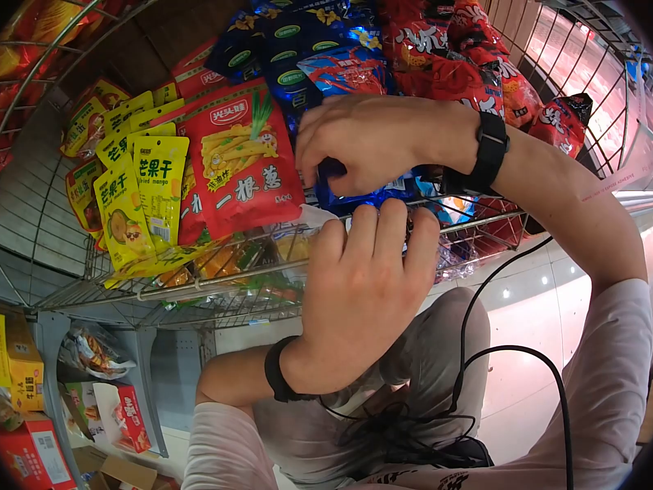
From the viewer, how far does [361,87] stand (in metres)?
0.276

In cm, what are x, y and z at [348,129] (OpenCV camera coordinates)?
(1.8, -9.5, 19.2)

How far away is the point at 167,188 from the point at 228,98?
0.159 m

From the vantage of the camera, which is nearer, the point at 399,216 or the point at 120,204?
the point at 399,216

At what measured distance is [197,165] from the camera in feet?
0.989

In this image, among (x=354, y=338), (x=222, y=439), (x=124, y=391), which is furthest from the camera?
(x=124, y=391)

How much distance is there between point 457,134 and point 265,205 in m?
0.229

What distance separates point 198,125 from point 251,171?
0.122 m

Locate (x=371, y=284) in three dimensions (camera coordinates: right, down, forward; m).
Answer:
(0.029, 0.026, 0.158)

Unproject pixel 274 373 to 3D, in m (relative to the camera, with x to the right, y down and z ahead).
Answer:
(-0.046, 0.114, 0.199)

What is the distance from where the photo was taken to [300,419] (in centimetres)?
37.2

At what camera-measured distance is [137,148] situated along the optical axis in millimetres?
294

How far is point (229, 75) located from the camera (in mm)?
314

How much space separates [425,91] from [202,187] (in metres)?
0.317

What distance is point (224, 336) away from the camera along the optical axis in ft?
3.088

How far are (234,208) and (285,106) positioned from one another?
150mm

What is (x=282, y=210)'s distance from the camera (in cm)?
31.1

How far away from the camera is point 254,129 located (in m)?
0.305

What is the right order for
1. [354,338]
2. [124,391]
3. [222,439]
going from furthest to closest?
[124,391] → [222,439] → [354,338]

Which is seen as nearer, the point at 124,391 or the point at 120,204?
the point at 120,204

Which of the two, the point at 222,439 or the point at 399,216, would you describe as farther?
the point at 222,439

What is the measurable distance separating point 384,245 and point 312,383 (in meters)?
0.123

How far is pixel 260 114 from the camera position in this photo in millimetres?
306
